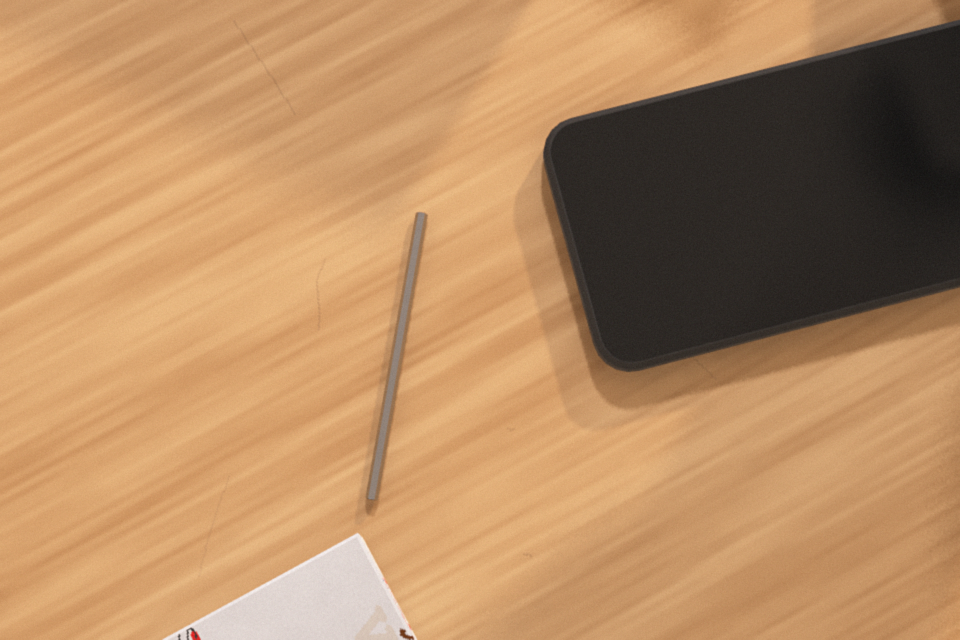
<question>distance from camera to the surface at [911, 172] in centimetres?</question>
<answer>54.5 cm</answer>
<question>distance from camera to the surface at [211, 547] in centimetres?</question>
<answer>53.4 cm</answer>
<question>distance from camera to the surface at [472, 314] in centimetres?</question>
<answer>54.6 cm</answer>
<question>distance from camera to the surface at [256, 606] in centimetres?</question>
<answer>50.4 cm</answer>
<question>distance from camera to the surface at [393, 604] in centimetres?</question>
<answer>50.5 cm</answer>
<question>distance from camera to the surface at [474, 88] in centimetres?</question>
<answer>55.7 cm</answer>
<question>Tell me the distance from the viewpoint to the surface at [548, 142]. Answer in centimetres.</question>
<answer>54.7 cm</answer>
